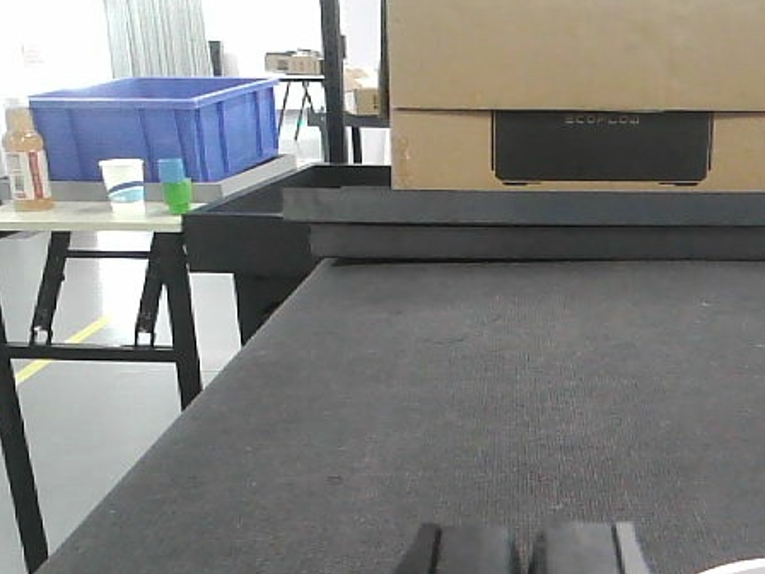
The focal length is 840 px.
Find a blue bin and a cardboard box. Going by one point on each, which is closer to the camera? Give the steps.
Blue bin: pixel (154, 125), depth ~ 143.6 cm
Cardboard box: pixel (596, 87), depth ~ 91.0 cm
Compare the depths: 91.0 < 143.6
Answer: cardboard box
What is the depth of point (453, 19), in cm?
89.3
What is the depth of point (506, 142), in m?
0.925
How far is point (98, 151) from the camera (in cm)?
145.2
